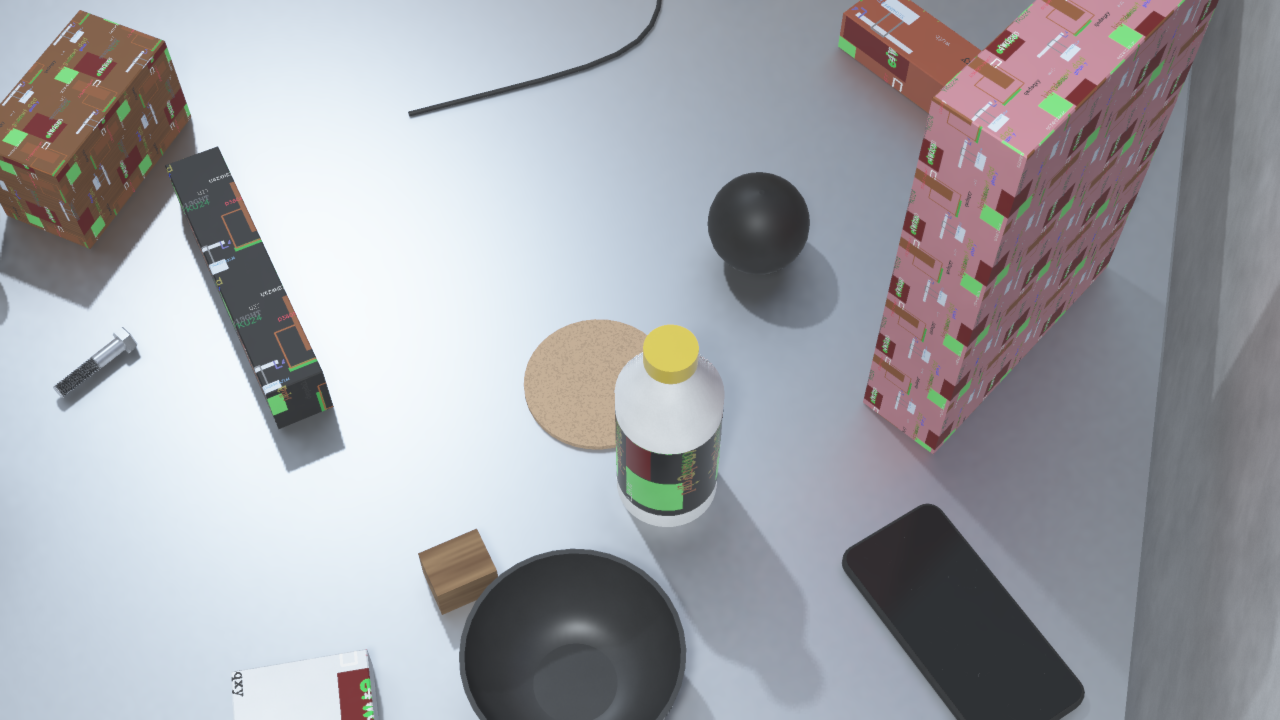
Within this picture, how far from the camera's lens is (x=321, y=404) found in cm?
104.8

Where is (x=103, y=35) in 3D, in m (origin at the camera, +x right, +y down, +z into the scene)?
(-0.358, -0.216, 1.115)

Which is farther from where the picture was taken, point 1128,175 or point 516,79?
point 516,79

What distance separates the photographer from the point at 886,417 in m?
1.050

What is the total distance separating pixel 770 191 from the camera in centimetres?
106.4

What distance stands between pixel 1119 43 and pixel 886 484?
32.1 cm

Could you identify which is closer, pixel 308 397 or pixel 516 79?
pixel 308 397

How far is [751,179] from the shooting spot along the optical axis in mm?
1072

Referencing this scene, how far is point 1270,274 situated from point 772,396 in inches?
12.53

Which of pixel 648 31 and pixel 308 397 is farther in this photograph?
pixel 648 31

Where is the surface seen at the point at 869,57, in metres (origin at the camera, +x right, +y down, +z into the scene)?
(0.164, -0.216, 1.195)

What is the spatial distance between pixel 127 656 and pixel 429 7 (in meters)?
0.528

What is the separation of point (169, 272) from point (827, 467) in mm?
453

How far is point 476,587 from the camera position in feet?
3.196

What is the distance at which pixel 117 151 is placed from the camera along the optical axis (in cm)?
110.8

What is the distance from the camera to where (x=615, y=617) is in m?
0.968

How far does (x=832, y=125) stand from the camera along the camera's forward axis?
3.863ft

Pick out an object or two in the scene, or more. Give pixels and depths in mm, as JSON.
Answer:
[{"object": "coaster", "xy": [580, 380], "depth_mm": 1063}, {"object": "block", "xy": [458, 570], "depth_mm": 968}]
